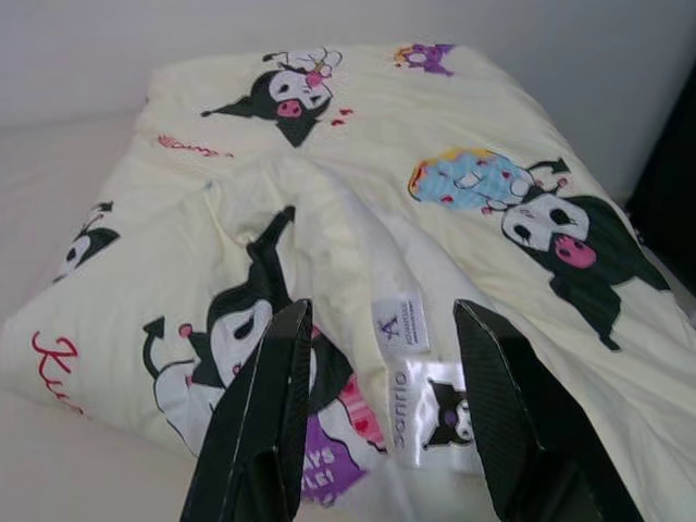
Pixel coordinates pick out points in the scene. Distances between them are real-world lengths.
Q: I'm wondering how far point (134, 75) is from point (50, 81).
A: Roughly 16.0 centimeters
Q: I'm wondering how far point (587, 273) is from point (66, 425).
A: Roughly 53.6 centimeters
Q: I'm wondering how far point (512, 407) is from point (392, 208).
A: Roughly 45.9 centimeters
